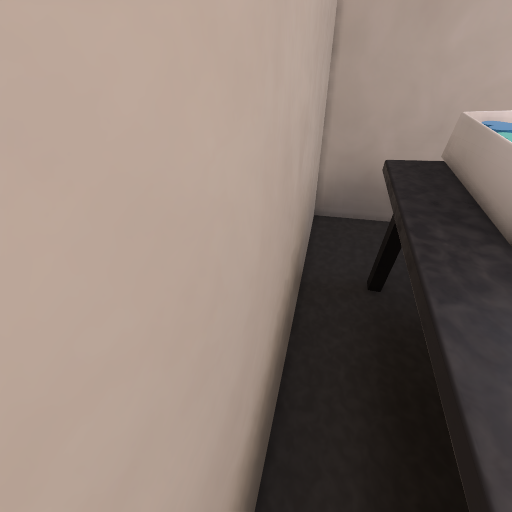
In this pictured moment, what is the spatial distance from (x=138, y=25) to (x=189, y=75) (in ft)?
0.120

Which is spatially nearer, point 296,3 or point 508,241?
point 296,3

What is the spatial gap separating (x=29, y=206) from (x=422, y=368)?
134.3 centimetres

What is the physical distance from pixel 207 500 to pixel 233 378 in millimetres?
130

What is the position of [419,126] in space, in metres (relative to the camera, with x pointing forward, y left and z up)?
(1.356, -0.991, 0.785)

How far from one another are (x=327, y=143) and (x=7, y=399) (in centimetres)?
180.2

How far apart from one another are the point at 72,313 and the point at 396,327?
1.375 m

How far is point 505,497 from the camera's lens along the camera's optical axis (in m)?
0.248

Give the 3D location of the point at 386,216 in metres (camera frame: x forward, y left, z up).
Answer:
(1.789, -1.043, 0.316)

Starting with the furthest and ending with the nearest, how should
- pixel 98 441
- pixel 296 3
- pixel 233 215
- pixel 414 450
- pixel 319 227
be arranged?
pixel 319 227
pixel 414 450
pixel 296 3
pixel 233 215
pixel 98 441

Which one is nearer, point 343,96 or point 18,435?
point 18,435

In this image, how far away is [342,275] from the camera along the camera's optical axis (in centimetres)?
143.6

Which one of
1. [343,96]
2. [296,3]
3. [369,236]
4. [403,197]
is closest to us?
[296,3]

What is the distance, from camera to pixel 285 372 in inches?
40.79

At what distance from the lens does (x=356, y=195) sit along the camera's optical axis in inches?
68.71

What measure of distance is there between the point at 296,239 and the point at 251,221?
56.9 cm

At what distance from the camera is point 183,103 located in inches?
4.88

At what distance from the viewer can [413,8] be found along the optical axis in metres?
1.070

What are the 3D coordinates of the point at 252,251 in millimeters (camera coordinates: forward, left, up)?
(294, 5, 6)

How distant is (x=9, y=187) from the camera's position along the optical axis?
0.061 meters

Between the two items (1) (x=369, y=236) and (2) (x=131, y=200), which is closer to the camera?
(2) (x=131, y=200)

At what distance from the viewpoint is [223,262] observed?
0.207 m

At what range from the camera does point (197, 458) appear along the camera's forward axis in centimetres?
21.2
